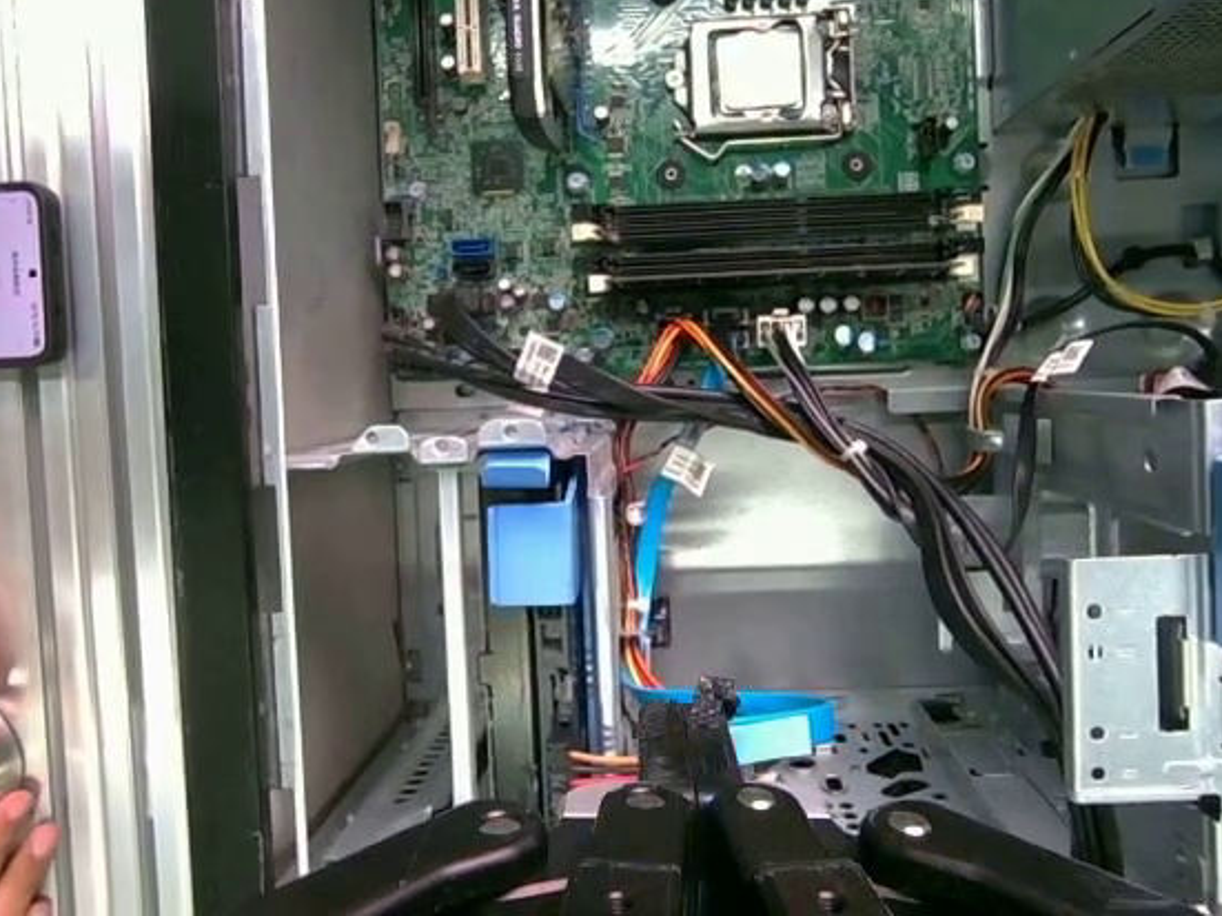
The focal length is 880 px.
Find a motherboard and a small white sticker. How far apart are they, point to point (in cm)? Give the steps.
Motherboard: at (677, 74), depth ≈ 35.4 cm
Small white sticker: at (686, 471), depth ≈ 32.3 cm
Gap across the image ≈ 15.8 cm
Depth gap = 35.4 - 32.3 = 3.1 cm
Total distance = sqrt(gap across the image^2 + depth gap^2) = sqrt(15.8^2 + 3.1^2) = 16.1 cm
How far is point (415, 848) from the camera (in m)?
0.10
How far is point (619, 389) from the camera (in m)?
0.29
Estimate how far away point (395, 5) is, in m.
0.36
